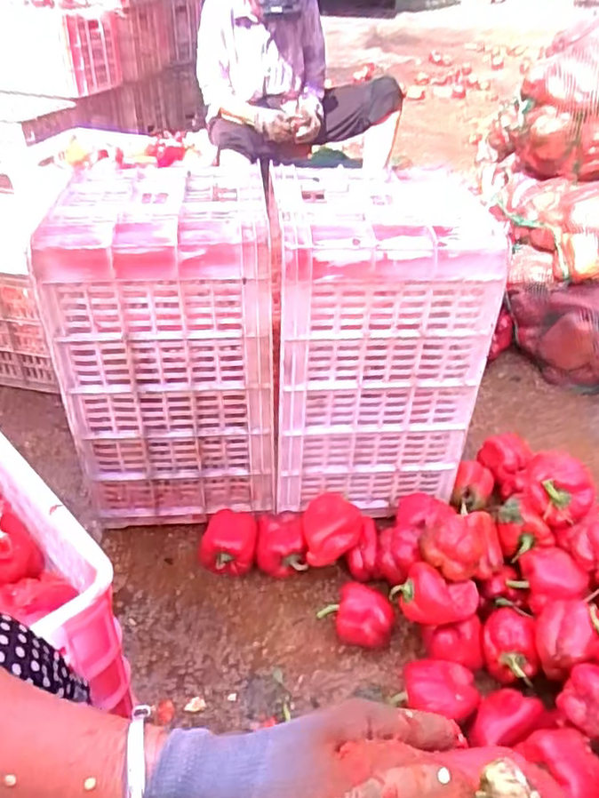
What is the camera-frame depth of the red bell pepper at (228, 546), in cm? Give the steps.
Opposite edges: (229, 509), (229, 575)
Actual size parallel to the image plane ~ 10.3 cm
Size in pixels = 575 - 509 = 66 px
Focal length ~ 610 px
Depth = focal length * actual size / size in pixels = 610 * 10.3 / 66 = 95.2 cm
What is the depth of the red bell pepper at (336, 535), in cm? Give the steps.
Opposite edges: (326, 492), (326, 566)
Actual size parallel to the image plane ~ 11.2 cm
Size in pixels = 566 - 492 = 74 px
Depth = focal length * actual size / size in pixels = 610 * 11.2 / 74 = 92.3 cm
